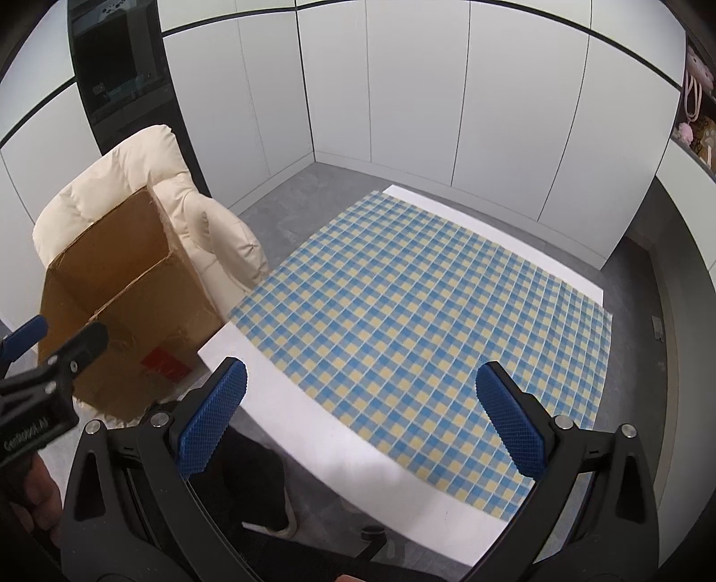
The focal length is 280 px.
Estimate depth: the bare checkered tablecloth at (425, 305).
In camera coordinates, the bare checkered tablecloth at (425, 305) has a depth of 41.3 centimeters.

what is distance of the point at (338, 355) to the camera
In this image, the depth of the point at (338, 355) is roughly 36.7 centimeters.

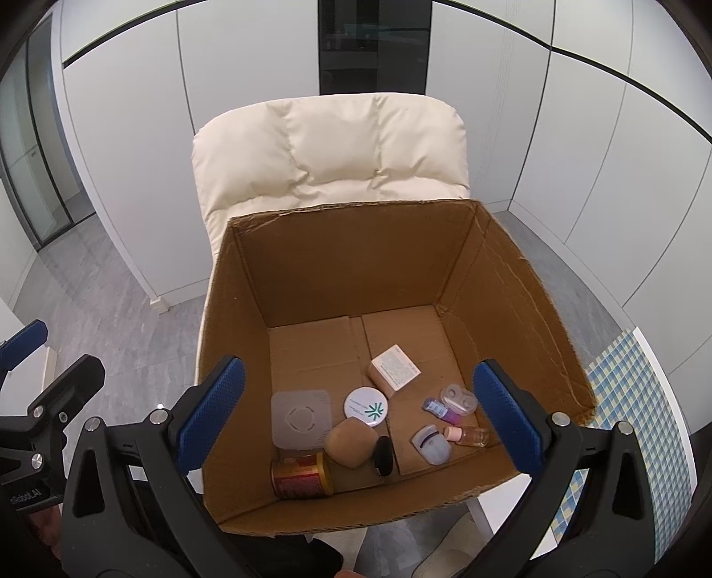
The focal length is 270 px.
Estimate depth: the beige sponge at (349, 445).
In camera coordinates, the beige sponge at (349, 445) has a depth of 27.6 centimeters.

what is distance of the small carton at (395, 369) to the camera
In this image, the depth of the small carton at (395, 369) is roughly 32.7 centimeters.

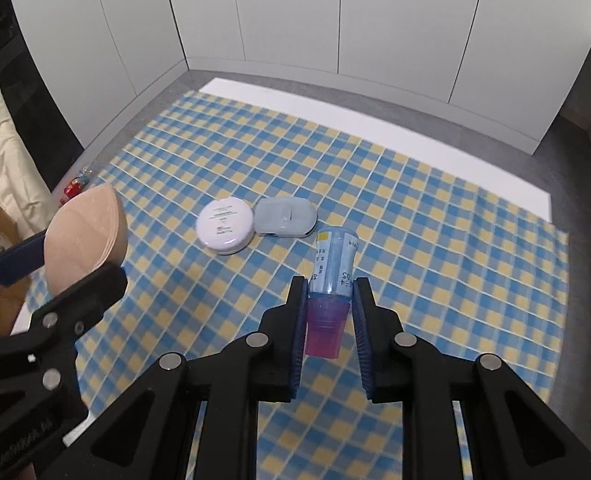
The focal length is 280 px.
Estimate depth: the pale grey-blue case at (286, 216).
In camera coordinates, the pale grey-blue case at (286, 216) has a depth of 25.7 centimeters.

what is distance of the small tube at (332, 286) to the camera
In this image, the depth of the small tube at (332, 286) is roughly 11.3 centimeters.

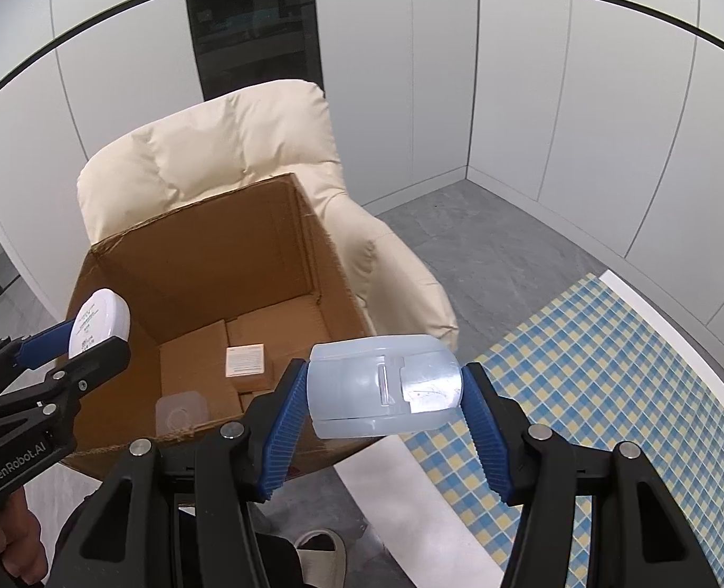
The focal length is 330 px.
Estimate depth: the checkered desk at (617, 373).
In camera coordinates, the checkered desk at (617, 373) has a depth of 33.0 centimeters.

what is distance of the point at (179, 68) to the camera
In this image, the depth of the point at (179, 68) is roughly 59.4 centimeters.

